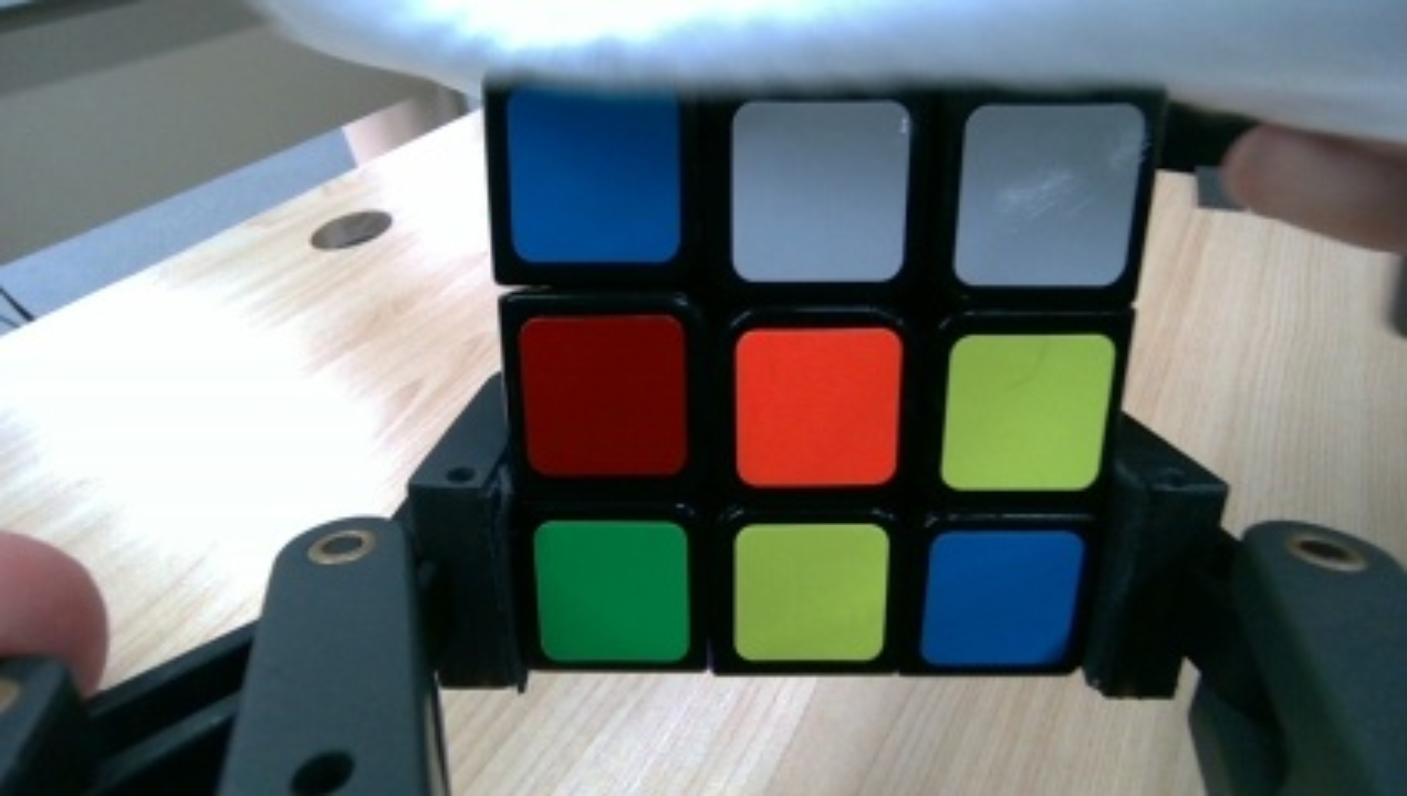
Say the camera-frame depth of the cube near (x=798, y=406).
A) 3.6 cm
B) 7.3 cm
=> B)
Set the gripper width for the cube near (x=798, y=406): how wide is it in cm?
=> 1.7 cm
